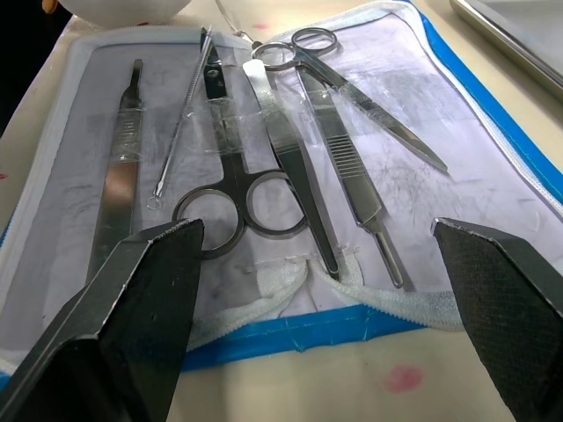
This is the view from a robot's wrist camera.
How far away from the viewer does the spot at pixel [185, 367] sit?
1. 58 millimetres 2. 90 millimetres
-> 2
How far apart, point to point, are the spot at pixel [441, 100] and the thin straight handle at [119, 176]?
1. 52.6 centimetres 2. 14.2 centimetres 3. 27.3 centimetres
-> 2
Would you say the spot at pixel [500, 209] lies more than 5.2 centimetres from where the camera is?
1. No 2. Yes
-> 2
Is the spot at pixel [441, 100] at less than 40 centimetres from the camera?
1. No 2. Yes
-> 2
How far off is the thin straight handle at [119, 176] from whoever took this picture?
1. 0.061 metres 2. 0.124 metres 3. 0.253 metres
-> 2
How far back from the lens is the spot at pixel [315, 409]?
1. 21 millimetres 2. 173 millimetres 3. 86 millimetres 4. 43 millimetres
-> 3
